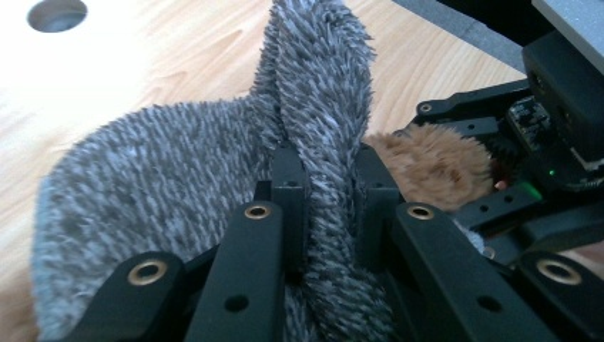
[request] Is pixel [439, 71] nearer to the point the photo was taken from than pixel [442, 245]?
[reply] No
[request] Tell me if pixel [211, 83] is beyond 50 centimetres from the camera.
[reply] No
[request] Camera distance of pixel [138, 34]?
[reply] 28 centimetres
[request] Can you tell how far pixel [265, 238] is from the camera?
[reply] 7 centimetres
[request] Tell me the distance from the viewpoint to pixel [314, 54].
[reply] 10 centimetres
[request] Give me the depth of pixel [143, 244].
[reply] 10 centimetres
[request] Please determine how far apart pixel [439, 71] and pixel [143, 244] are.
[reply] 30 centimetres
